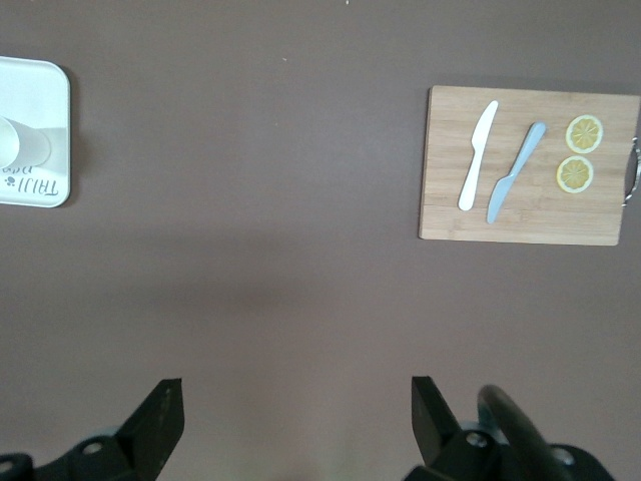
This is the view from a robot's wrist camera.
> How far is the spot at (517, 236) from me, looking through this camera? Tell me briefly.
The distance from the camera to the spot at (517, 236) is 63.3 cm.
> How far is the spot at (19, 209) from me, looking through this camera? Tell me briefly.
The distance from the camera to the spot at (19, 209) is 62.0 cm.
> How far is the spot at (450, 197) from me, looking through this camera? Tell me briefly.
The distance from the camera to the spot at (450, 197) is 61.7 cm.
> How far is the spot at (367, 66) from me, looking through this camera? Tell me briefly.
The distance from the camera to the spot at (367, 66) is 60.1 cm.
> How far is the spot at (485, 190) from me, looking through this camera? Tell me briefly.
The distance from the camera to the spot at (485, 190) is 61.8 cm.
> How far is the spot at (185, 15) from me, looking through this camera? Tell me briefly.
The distance from the camera to the spot at (185, 15) is 58.4 cm.
